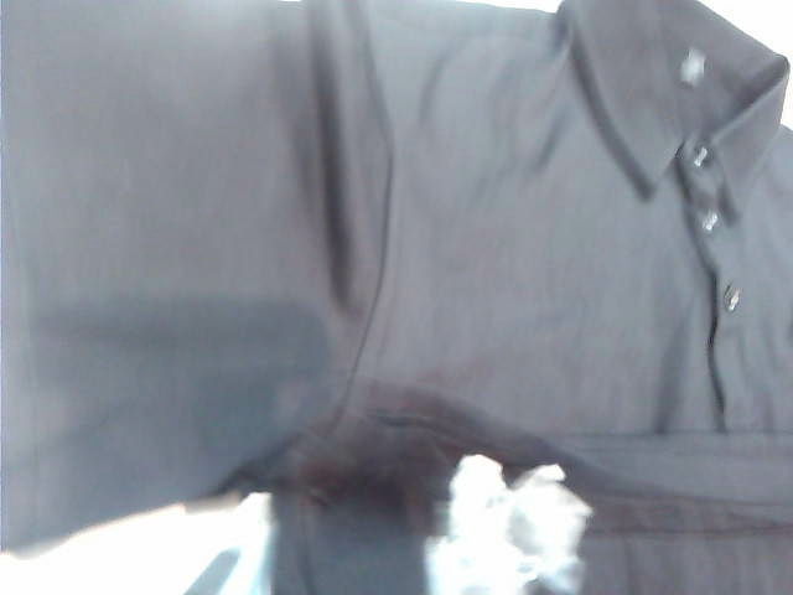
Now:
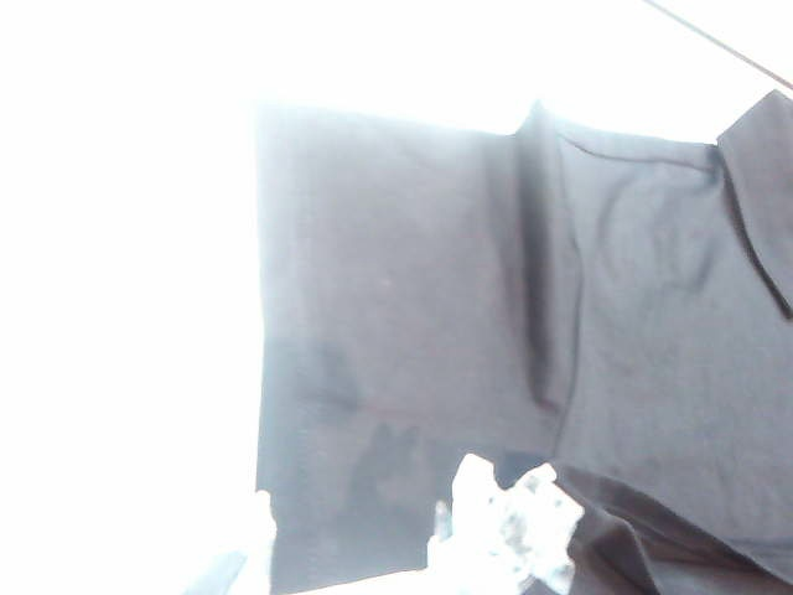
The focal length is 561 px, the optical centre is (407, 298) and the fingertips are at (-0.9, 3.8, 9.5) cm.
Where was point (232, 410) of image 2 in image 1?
out of view
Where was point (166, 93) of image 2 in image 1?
out of view
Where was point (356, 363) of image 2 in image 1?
[82, 278]
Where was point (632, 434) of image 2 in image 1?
[460, 334]
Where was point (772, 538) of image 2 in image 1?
[622, 430]
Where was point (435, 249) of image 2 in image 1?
[200, 136]
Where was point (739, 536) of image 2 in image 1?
[584, 432]
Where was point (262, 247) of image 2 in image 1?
out of view
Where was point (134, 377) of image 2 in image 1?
out of view
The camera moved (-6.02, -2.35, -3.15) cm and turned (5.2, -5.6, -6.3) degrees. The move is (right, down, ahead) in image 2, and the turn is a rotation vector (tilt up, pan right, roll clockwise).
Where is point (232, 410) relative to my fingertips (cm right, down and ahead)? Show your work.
Match in image 1: out of view, so can't triangulate
Depth ≈ 18.4 cm
Right of the camera = (x - centre x) * depth / focal length = (232 - 407) * 18.4 / 561 = -5.7 cm
Down from the camera = (y - centre y) * depth / focal length = (410 - 298) * 18.4 / 561 = 3.7 cm
Offset = (right, down, depth) - fingertips = (-5.7, 3.7, 18.4) - (-0.9, 3.8, 9.5) = (-4.8, -0.1, 8.9) cm
If I closed now, would that point be between the fingertips? no
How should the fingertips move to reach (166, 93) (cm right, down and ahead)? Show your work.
Match in image 1: out of view, so can't triangulate
Depth ≈ 20.6 cm
Right of the camera = (x - centre x) * depth / focal length = (166 - 407) * 20.6 / 561 = -8.8 cm
Down from the camera = (y - centre y) * depth / focal length = (93 - 298) * 20.6 / 561 = -7.5 cm
Offset = (right, down, depth) - fingertips = (-8.8, -7.5, 20.6) - (-0.9, 3.8, 9.5) = (-7.9, -11.3, 11.1) cm
If I closed now, would that point be between the fingertips? no
